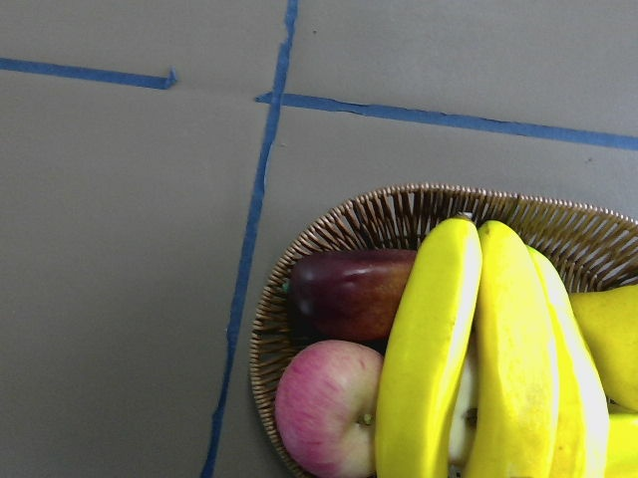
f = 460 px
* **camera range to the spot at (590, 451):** 234 mm.
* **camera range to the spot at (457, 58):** 358 mm.
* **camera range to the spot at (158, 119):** 380 mm.
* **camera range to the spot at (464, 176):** 353 mm.
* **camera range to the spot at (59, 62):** 392 mm.
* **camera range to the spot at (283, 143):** 368 mm.
